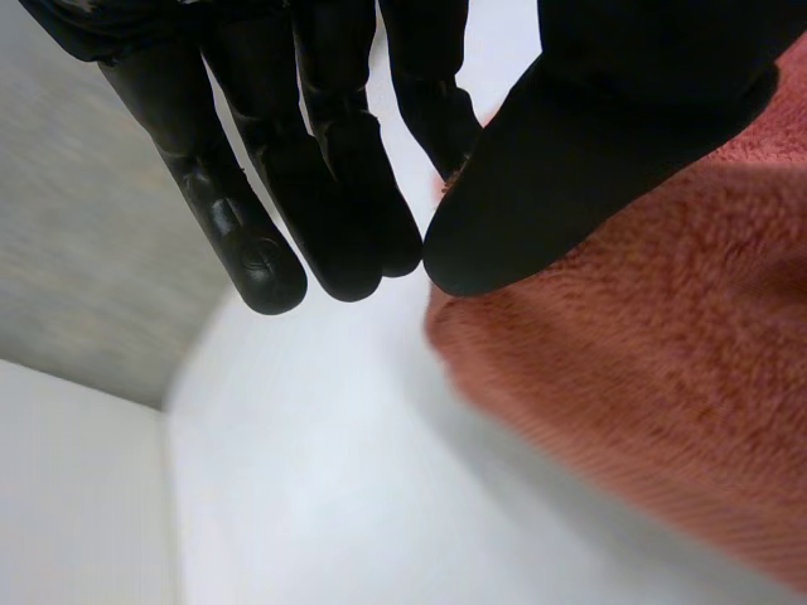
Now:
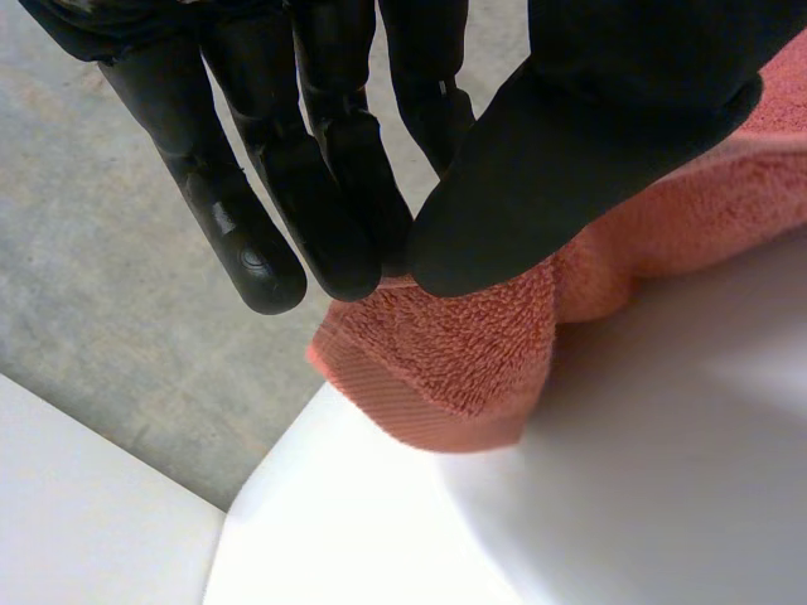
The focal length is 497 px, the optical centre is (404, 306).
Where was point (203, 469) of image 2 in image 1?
[130, 377]
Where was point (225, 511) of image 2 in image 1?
[159, 410]
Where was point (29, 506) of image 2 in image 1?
out of view
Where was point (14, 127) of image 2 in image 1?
out of view
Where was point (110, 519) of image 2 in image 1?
[57, 435]
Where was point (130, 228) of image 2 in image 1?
out of view
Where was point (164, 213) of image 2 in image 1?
[25, 117]
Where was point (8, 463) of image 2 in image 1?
out of view
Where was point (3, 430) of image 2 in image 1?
out of view
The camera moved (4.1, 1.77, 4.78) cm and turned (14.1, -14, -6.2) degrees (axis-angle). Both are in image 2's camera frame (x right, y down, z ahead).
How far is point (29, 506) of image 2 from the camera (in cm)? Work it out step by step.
Same point in image 1: out of view, so can't triangulate
Estimated depth: about 42.0 cm
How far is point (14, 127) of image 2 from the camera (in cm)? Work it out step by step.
Same point in image 1: out of view, so can't triangulate
Estimated depth: about 51.9 cm
